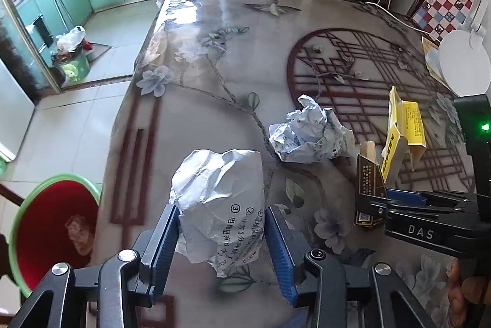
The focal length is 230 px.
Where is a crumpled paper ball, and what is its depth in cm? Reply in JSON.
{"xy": [220, 198], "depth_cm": 10.3}
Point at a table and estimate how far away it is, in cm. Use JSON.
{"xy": [187, 110], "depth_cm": 29.7}
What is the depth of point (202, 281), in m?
0.193
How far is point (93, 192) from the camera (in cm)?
30.7
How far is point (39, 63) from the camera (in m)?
1.179
